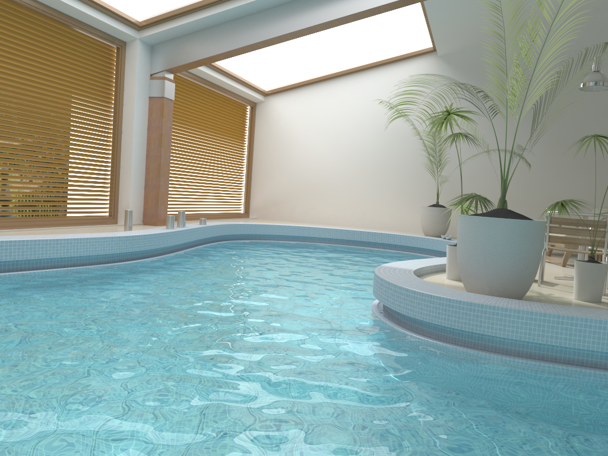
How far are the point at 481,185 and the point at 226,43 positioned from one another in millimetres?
6710

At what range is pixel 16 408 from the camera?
7.21 feet

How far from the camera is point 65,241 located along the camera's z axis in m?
5.60

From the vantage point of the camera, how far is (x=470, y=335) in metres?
3.65

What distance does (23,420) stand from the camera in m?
2.10

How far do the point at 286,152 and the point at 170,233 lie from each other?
6.66 meters

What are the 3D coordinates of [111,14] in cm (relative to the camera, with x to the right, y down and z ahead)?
(-286, -318, 785)

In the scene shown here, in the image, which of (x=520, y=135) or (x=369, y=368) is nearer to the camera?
(x=369, y=368)

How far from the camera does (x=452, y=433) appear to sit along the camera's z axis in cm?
225

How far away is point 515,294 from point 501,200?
738mm

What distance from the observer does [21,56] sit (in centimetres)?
703

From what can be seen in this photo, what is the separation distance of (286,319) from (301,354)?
86cm

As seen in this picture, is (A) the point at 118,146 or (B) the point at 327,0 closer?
(B) the point at 327,0

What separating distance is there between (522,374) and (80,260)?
4.73 metres

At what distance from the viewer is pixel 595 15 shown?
1117cm

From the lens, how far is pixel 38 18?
7.30 meters

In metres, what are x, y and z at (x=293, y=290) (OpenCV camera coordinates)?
(-0.11, 0.63, 5.33)

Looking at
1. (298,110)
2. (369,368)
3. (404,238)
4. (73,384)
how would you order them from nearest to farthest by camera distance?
1. (73,384)
2. (369,368)
3. (404,238)
4. (298,110)

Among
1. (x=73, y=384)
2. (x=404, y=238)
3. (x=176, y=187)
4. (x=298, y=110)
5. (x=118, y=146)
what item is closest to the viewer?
(x=73, y=384)

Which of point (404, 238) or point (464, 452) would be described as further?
point (404, 238)

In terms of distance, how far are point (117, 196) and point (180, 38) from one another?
2.83 metres

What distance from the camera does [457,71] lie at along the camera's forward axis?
12.1 metres

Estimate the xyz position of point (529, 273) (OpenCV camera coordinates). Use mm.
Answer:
(1696, 341, 3954)
